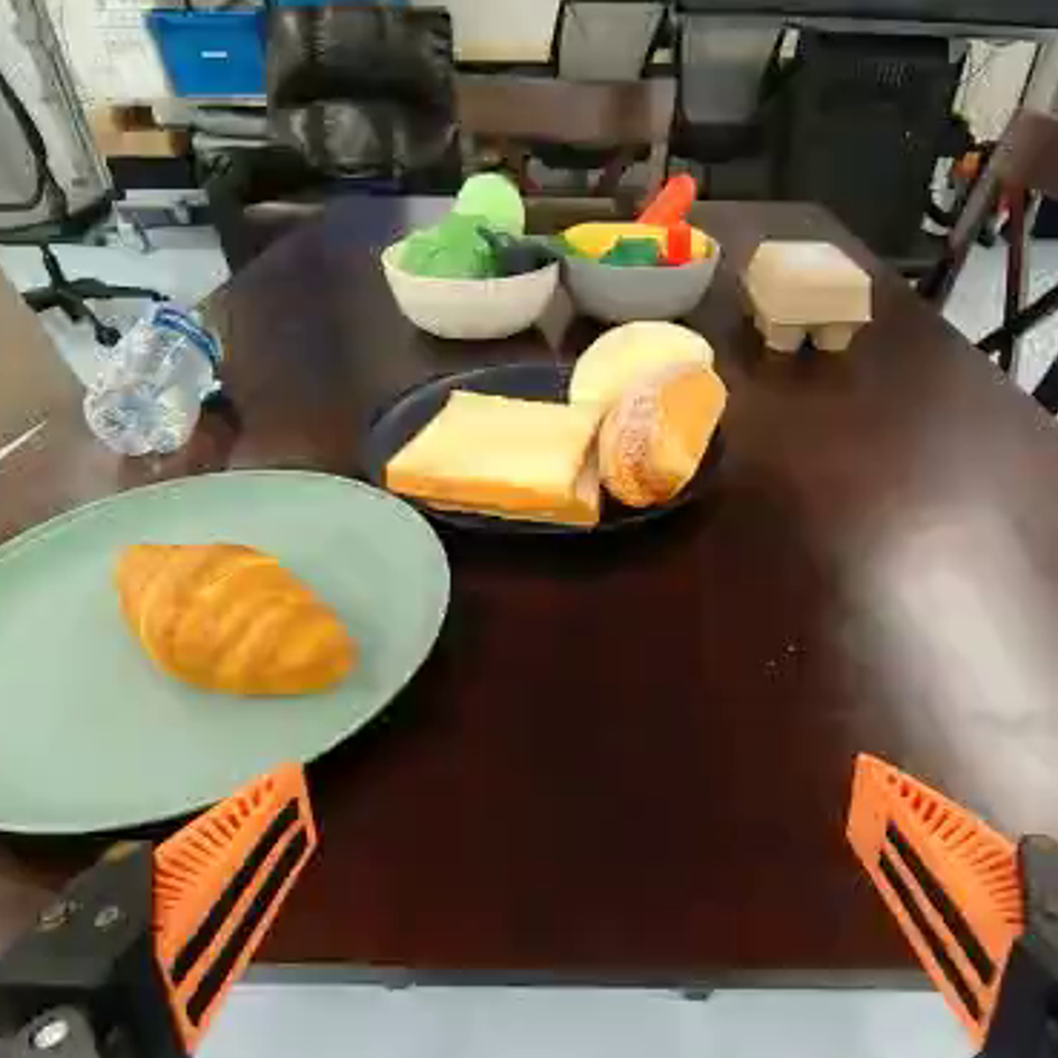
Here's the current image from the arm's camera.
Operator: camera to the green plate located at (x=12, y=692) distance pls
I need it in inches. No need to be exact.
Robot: approx. 12 in
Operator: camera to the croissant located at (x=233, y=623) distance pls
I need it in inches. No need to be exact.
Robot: approx. 12 in
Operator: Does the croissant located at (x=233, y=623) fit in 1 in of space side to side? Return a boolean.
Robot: false
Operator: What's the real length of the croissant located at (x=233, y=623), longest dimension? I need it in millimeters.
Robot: approx. 97 mm
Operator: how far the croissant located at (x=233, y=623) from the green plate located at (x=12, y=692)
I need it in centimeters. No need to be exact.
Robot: approx. 11 cm
